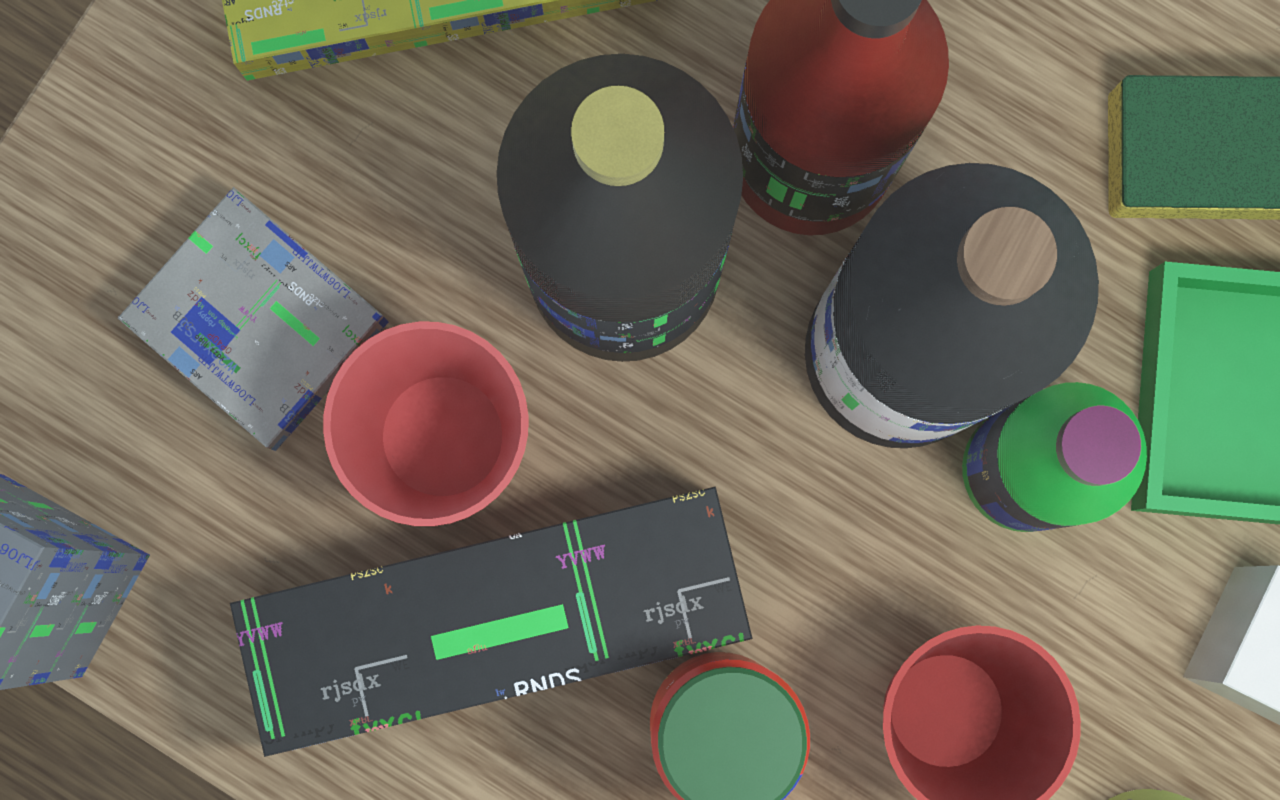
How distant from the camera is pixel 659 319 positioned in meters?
0.911

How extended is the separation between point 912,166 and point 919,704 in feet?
0.802

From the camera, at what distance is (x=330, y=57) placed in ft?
3.452

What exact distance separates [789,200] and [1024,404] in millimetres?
136

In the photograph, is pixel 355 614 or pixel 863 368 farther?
pixel 355 614

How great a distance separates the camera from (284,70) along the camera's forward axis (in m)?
1.059

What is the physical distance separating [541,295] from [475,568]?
12.7 centimetres

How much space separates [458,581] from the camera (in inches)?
38.51

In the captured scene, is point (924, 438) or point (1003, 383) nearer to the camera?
point (1003, 383)

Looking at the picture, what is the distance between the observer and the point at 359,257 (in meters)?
1.058

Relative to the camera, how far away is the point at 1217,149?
1.026 meters

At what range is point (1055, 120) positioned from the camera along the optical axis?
1063 millimetres

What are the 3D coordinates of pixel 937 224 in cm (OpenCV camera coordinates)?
(10.1, -6.0, 78.7)

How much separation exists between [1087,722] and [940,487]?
12.4 cm

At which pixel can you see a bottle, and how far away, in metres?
[621, 202], 0.776 metres

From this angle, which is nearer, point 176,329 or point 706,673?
point 706,673

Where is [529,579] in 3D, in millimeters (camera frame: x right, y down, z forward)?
(-47, 76, 978)

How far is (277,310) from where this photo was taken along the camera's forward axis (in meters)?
1.028

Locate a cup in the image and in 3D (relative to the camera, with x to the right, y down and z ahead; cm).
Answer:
(425, 423), at (-9.7, 1.1, 104.8)
